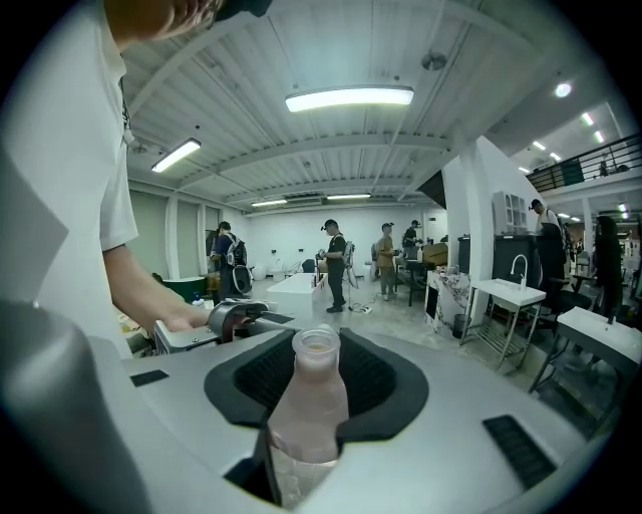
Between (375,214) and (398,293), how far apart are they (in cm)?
284.1

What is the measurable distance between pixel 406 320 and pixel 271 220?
5204 millimetres

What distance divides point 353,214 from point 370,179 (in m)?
1.61

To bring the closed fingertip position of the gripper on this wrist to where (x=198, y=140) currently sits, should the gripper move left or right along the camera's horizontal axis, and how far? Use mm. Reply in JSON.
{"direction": "left", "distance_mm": 1845}

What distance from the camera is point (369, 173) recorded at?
10.967 feet

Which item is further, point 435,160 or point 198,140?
point 435,160

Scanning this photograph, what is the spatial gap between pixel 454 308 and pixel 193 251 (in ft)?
19.32

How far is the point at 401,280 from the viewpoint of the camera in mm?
4051

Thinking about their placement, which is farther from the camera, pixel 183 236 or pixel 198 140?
pixel 183 236

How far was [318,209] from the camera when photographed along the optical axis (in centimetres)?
508.8

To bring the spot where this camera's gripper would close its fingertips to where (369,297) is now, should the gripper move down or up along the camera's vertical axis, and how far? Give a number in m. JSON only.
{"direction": "down", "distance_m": 0.949}

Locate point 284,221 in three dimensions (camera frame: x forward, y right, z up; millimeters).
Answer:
(5415, -1230, 1239)

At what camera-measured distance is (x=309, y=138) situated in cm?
208.2

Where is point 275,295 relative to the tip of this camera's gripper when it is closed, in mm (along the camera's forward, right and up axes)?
(2135, -647, -570)

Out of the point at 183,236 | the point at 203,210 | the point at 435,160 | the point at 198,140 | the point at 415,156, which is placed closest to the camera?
the point at 198,140

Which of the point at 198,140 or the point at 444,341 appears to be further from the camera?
the point at 198,140

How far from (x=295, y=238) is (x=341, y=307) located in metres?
3.31

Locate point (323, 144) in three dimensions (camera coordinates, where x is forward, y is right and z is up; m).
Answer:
(2.070, 0.088, 1.745)

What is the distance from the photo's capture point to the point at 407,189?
360.2cm

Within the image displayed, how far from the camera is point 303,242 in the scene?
5334 mm

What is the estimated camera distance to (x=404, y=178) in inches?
135.42

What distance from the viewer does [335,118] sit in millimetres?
1664

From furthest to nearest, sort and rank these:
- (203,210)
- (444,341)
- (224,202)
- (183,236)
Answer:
(224,202), (203,210), (183,236), (444,341)

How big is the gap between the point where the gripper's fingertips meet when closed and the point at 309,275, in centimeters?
331.3

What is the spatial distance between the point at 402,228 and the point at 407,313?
3504mm

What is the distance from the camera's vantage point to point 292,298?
217.5cm

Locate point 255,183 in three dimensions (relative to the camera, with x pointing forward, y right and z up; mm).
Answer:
(3688, -1682, 1934)
